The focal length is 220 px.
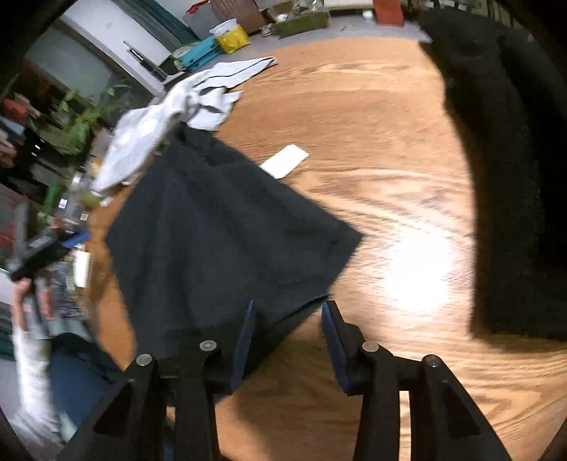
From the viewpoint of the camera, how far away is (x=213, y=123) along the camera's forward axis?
0.974ft

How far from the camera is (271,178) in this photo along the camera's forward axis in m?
0.22

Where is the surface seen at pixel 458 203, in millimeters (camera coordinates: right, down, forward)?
(159, -39, 150)

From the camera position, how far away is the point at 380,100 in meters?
0.21

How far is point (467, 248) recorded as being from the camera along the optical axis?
138 millimetres

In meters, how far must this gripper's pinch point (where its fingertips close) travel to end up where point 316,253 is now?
0.07

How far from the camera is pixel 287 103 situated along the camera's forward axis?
25.8 centimetres

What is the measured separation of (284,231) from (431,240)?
0.13 metres

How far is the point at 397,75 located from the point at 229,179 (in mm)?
291

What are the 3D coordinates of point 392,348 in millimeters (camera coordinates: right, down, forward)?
(85, 79, 141)

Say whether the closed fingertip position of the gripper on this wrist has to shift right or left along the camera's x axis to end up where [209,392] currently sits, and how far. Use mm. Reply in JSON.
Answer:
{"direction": "left", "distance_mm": 25}

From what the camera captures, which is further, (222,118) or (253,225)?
(222,118)

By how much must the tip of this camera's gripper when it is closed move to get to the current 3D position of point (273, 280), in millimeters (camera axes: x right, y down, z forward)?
(-9, -8, 51)

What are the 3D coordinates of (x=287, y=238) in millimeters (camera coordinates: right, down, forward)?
(4, -6, 191)

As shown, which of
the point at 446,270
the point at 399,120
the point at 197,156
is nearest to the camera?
the point at 446,270

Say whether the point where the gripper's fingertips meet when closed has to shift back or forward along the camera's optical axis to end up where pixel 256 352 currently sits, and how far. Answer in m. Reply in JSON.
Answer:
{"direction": "forward", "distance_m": 0.037}

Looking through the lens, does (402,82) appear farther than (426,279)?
Yes

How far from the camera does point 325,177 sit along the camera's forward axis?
20.4 cm

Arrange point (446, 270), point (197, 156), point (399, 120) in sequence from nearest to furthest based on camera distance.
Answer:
point (446, 270), point (399, 120), point (197, 156)

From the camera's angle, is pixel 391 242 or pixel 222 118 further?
pixel 222 118

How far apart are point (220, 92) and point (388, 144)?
30.4 cm

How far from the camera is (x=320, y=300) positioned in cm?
16.4

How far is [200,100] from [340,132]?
0.26 m

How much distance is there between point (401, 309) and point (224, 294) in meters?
0.15

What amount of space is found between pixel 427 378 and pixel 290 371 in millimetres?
131

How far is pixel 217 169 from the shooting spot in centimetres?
24.6

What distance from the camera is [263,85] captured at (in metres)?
0.29
